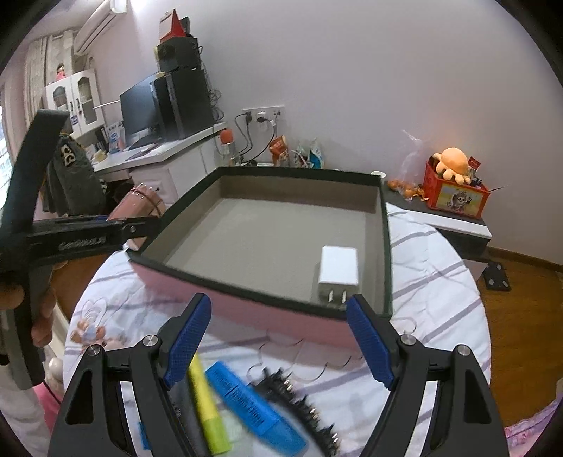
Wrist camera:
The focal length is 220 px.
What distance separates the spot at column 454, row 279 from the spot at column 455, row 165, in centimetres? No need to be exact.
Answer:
83 cm.
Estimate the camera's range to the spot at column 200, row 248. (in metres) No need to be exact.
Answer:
0.29 m.
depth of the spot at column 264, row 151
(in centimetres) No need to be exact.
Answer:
118 cm.
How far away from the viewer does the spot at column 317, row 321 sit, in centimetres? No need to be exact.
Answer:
15 cm.
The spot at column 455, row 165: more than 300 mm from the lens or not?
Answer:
Yes.
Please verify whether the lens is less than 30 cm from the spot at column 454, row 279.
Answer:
Yes.
